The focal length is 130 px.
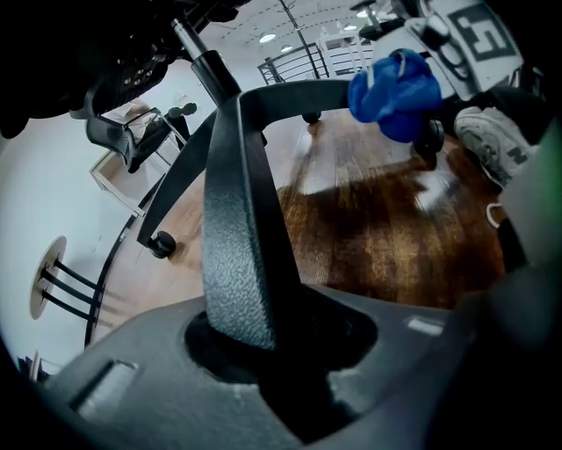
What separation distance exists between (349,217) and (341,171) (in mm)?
96

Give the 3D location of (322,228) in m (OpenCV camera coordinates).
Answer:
(0.053, 0.009, 0.165)

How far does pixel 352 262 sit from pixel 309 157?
232 mm

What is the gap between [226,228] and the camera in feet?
0.261

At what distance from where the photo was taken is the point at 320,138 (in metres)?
0.306

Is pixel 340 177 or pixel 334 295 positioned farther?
pixel 340 177

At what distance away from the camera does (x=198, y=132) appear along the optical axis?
157 mm

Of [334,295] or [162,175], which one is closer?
[334,295]

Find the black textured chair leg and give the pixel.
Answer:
(234,220)

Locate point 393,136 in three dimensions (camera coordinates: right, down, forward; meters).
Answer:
(0.144, -0.108, 0.121)

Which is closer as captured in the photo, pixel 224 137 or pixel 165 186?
pixel 224 137

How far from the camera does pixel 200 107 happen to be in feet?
6.057

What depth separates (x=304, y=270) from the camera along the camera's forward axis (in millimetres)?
144

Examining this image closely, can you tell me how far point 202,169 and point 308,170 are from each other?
19.0 cm

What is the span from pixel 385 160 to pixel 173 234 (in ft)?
1.838

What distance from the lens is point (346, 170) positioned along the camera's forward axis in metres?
0.204

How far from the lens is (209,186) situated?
9.7 cm

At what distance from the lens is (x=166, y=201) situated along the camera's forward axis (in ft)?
0.647
